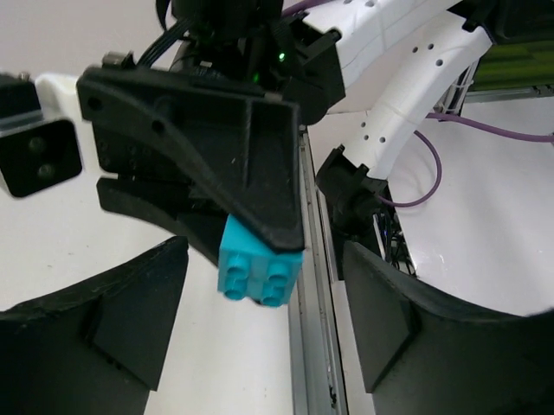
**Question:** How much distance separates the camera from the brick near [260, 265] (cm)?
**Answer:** ~13.0 centimetres

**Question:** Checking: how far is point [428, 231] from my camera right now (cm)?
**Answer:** ~55.0 centimetres

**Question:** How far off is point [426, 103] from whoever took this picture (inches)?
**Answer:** ~15.5 inches

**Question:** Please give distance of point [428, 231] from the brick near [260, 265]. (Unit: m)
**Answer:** ~0.491 metres

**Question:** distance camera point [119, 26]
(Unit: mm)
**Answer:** ~580 millimetres

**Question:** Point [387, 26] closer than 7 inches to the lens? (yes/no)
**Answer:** no

